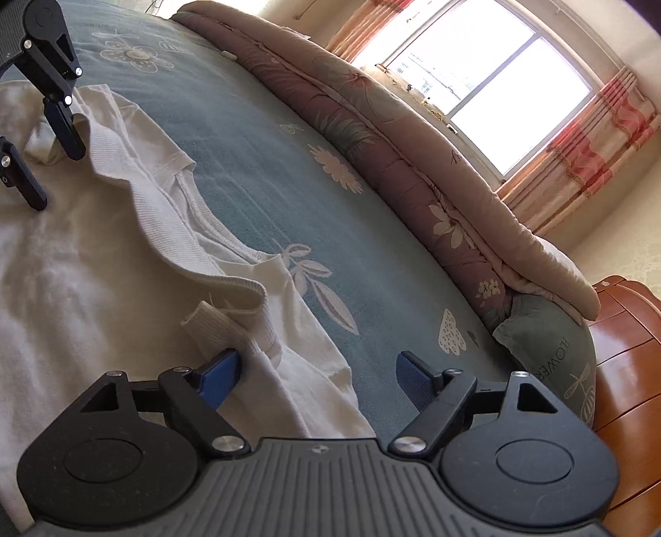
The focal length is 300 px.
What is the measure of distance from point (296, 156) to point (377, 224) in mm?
194

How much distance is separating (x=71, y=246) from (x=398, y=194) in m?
0.678

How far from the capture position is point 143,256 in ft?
0.507

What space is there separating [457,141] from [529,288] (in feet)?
5.753

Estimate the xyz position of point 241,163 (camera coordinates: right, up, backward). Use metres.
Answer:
(-0.100, 0.153, -0.364)

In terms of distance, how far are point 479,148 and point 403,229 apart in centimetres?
182.0

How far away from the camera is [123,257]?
5.84 inches

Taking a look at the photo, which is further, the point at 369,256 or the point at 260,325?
the point at 369,256

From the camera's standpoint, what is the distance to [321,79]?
0.719 m

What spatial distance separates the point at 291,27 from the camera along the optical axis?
1.839 m

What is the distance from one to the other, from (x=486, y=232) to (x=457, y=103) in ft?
6.215

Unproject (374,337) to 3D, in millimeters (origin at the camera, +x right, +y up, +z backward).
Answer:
(57, -55, -313)

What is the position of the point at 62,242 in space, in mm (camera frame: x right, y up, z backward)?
(-156, 25, -137)

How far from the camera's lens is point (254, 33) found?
768 mm

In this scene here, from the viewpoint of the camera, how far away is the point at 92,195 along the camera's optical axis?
0.154m

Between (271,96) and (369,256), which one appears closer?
(369,256)

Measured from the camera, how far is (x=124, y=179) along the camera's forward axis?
0.505 feet

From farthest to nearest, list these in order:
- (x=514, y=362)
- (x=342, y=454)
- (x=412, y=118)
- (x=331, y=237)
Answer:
(x=412, y=118), (x=514, y=362), (x=331, y=237), (x=342, y=454)

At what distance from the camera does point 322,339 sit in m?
0.246

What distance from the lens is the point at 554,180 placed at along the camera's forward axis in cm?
159.5

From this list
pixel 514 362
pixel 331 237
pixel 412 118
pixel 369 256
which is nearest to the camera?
pixel 331 237

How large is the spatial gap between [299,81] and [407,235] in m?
0.533

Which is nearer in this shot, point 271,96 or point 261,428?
point 261,428
